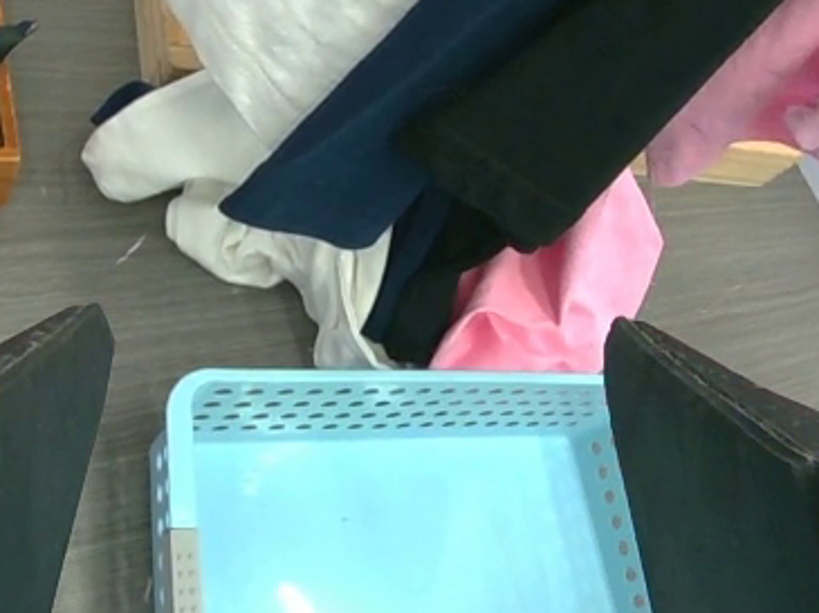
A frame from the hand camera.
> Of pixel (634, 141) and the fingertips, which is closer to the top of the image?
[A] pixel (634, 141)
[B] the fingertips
[A]
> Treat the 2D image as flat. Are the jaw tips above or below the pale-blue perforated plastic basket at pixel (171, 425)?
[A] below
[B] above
[B]
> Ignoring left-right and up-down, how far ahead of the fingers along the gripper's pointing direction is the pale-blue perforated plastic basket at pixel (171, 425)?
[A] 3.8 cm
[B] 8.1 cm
[B]
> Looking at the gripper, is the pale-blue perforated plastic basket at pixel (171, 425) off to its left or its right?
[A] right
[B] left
[B]
